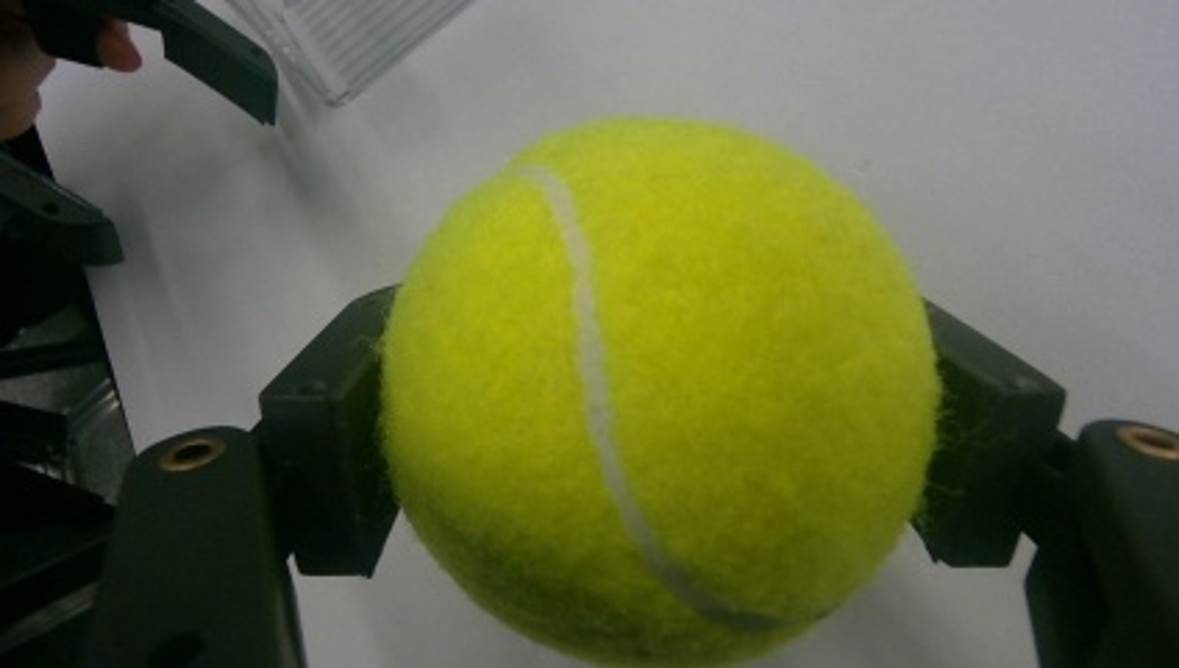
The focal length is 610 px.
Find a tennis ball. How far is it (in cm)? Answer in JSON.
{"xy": [660, 382], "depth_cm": 5.6}
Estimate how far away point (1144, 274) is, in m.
0.139
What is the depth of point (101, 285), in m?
0.275
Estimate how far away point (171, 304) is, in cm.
25.3
